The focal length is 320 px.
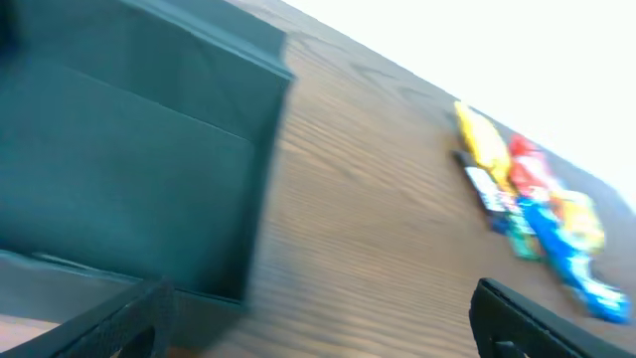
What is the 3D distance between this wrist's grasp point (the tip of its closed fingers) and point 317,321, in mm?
155

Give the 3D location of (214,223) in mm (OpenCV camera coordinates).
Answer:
(-79, 33, 240)

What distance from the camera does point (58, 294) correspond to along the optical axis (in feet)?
0.47

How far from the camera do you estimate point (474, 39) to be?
60.9 cm

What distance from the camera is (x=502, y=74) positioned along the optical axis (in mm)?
659

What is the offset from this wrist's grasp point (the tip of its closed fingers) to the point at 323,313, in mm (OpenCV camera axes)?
(3, 66, 144)

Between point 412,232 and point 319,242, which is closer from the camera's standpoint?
point 319,242

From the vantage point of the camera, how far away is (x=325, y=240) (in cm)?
28.1

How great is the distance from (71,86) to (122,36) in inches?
2.42

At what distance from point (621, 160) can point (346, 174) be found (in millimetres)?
891

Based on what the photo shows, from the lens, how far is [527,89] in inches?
26.90

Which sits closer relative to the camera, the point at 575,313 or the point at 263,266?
the point at 263,266

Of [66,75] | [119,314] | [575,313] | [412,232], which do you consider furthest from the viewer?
[575,313]

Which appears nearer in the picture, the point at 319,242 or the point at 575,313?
the point at 319,242

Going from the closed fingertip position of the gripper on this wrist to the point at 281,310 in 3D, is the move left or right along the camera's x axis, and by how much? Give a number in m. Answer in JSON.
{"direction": "left", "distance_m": 0.026}

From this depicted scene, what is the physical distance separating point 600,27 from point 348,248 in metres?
0.68

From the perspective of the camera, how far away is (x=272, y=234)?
10.20 inches

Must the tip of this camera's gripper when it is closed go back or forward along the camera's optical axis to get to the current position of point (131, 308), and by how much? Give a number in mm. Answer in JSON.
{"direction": "back", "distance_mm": 20}

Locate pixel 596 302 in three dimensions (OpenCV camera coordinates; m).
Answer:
(0.339, 0.152, 0.392)

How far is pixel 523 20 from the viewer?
0.58 m

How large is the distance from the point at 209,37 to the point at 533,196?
0.47 m

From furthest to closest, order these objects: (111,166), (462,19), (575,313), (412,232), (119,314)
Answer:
(462,19) > (575,313) > (412,232) > (111,166) > (119,314)

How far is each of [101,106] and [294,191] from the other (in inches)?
6.67

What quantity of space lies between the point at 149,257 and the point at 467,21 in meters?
0.63

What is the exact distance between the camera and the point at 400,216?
35.0 centimetres

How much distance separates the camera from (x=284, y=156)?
0.32 m

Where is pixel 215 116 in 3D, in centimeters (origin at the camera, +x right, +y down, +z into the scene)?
(-9.3, -5.5, 28.5)
